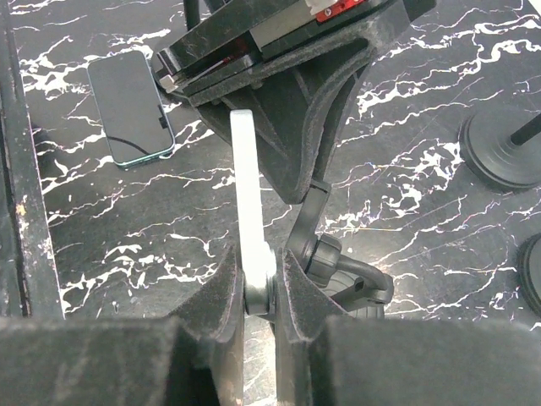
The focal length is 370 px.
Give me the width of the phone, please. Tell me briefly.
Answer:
About 2.8 inches.
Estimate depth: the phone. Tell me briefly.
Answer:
About 16.4 inches from the camera.
